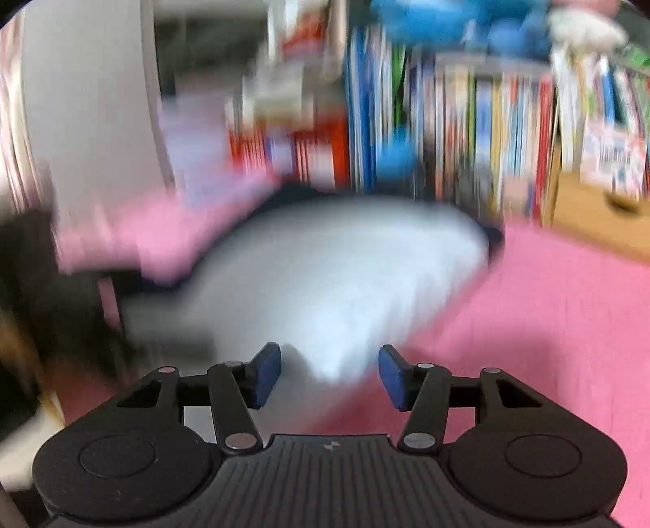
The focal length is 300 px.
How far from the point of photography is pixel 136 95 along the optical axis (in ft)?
1.57

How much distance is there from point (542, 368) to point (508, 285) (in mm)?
105

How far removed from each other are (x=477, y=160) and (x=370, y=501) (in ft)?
1.71

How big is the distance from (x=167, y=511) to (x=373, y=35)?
59.1 centimetres

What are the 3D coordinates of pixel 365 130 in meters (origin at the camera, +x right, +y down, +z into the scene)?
(0.062, -0.268, 0.502)

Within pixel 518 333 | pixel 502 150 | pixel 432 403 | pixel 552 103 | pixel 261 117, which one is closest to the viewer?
pixel 432 403

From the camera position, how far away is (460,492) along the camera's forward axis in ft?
0.13

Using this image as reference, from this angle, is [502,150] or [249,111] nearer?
[502,150]

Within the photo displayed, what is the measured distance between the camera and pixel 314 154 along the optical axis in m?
0.58

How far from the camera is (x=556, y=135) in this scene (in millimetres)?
322

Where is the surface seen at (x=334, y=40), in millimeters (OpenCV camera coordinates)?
(5, -441, 434)

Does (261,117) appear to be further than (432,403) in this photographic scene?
Yes

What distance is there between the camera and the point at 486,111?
394 mm

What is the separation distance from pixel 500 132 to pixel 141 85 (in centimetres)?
72.6

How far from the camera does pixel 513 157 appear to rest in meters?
0.40

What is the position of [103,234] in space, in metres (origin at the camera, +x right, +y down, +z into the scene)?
(-0.436, -0.086, 0.460)

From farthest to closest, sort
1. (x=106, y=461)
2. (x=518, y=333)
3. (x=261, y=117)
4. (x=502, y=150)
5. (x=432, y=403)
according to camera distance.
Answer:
(x=261, y=117) > (x=502, y=150) > (x=518, y=333) > (x=432, y=403) > (x=106, y=461)

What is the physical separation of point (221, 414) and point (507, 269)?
307mm

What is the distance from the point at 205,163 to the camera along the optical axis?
0.69 meters

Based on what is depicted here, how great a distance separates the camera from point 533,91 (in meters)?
0.32

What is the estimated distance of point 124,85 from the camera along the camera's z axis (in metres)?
0.45

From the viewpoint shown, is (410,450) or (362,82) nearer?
(410,450)

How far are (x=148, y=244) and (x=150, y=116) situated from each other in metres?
0.36
